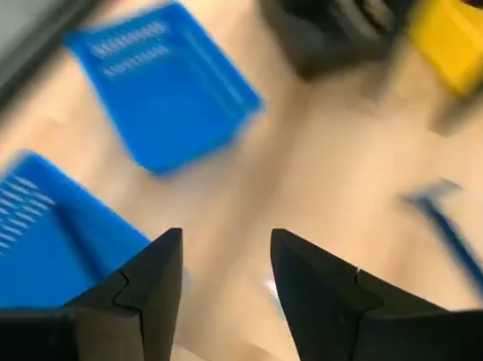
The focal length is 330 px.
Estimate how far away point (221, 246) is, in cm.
27.7
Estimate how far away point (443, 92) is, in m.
0.341
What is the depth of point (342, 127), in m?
0.325
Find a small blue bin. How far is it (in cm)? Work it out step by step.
Pixel: (180, 101)
Edges: (108, 111), (218, 47)
Span in pixels = √((218 − 108)² + (111 − 47)²) = 127 px
True span ≈ 12.0 cm
Depth = focal length × true span ÷ span in pixels = 330 × 12.0 ÷ 127 = 31.2 cm
